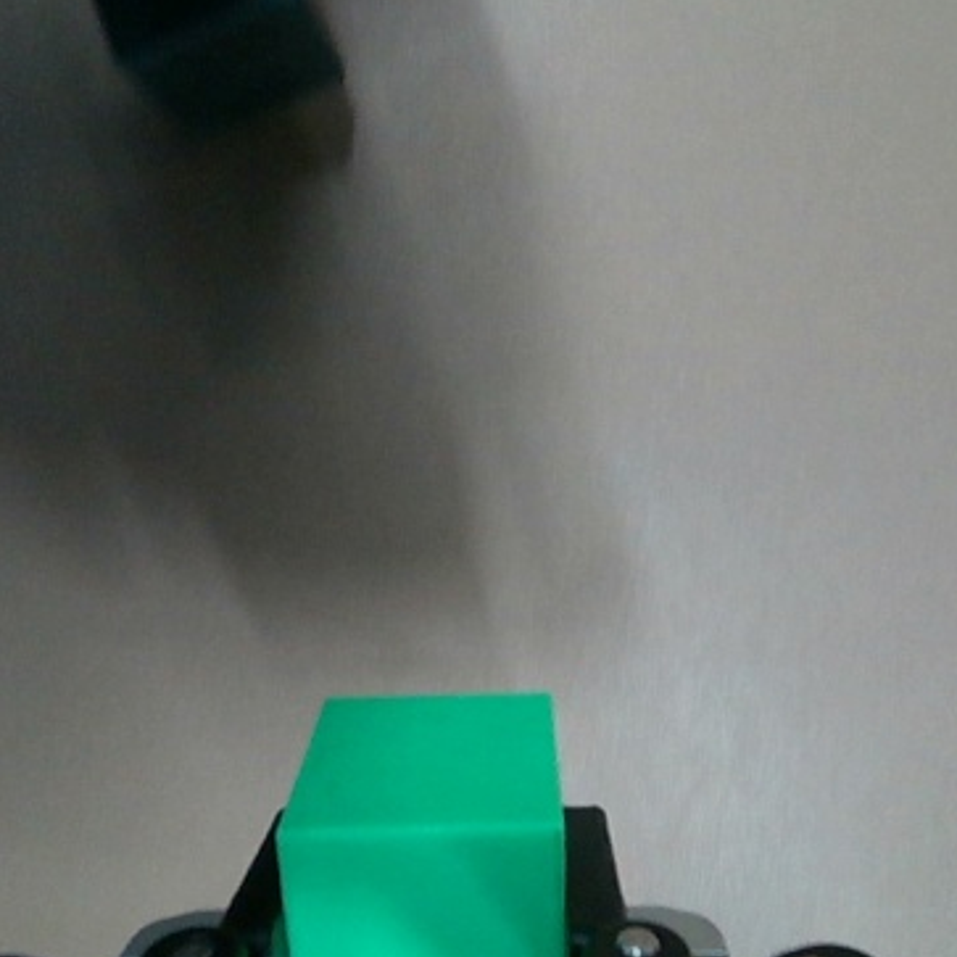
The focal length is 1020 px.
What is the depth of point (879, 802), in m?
0.229
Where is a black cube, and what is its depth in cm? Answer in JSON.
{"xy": [225, 25], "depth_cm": 17.4}
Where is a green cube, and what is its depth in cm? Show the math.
Location: (428, 884)
Opposite edges: (284, 881), (566, 875)
Span in the image = √((566 − 284)² + (881 − 875)²) = 282 px
Physical span ≈ 3.5 cm
Distance from the camera = focal length × physical span / span in the image = 1020 × 3.5 / 282 = 12.7 cm
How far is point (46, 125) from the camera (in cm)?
21.5
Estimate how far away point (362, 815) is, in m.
0.128
